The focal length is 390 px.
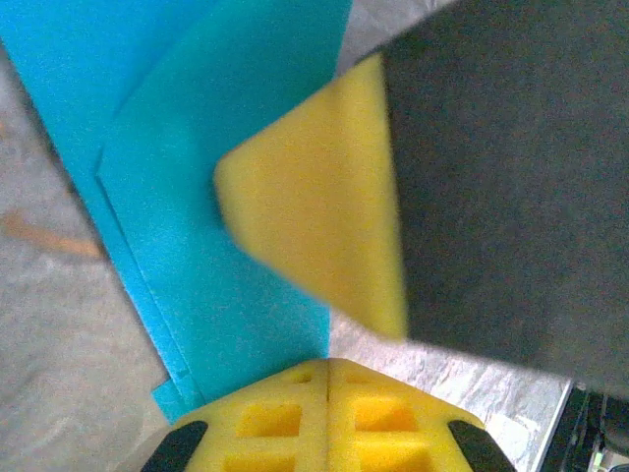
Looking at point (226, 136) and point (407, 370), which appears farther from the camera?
point (407, 370)

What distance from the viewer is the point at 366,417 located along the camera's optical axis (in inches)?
2.80

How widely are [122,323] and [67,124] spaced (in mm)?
32

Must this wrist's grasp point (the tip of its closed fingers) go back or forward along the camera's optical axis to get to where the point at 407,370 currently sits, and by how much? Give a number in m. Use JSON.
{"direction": "forward", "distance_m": 0.033}

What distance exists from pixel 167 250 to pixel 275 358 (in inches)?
1.37

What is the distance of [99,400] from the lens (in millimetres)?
63

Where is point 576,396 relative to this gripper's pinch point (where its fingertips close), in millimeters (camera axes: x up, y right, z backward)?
(-82, 187, -186)

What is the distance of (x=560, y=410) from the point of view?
0.265 m

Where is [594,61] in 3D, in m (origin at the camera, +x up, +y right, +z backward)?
(0.017, 0.026, -0.036)

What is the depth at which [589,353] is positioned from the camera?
47 millimetres

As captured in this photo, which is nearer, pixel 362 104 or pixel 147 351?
pixel 362 104

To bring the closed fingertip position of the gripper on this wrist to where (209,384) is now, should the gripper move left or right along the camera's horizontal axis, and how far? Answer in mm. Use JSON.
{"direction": "left", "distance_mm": 23}

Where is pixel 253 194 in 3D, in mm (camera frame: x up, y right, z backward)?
(7, -10, -61)

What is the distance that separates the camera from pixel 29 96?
53 mm

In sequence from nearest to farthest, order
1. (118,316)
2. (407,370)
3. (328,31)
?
(118,316), (328,31), (407,370)

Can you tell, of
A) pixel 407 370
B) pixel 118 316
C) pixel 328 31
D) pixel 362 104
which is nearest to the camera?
pixel 362 104

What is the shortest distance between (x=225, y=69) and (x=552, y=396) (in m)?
0.278

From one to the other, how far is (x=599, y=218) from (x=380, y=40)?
82 mm

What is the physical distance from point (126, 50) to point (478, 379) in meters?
0.170

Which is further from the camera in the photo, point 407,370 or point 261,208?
point 407,370

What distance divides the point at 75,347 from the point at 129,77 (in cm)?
4.3

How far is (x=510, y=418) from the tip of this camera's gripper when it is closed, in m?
0.154

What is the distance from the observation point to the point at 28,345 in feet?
0.183

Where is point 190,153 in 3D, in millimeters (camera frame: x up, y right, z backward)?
(15, -23, -69)

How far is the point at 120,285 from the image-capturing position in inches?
2.50

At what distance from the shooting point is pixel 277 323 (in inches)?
3.33

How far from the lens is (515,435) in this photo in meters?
0.205
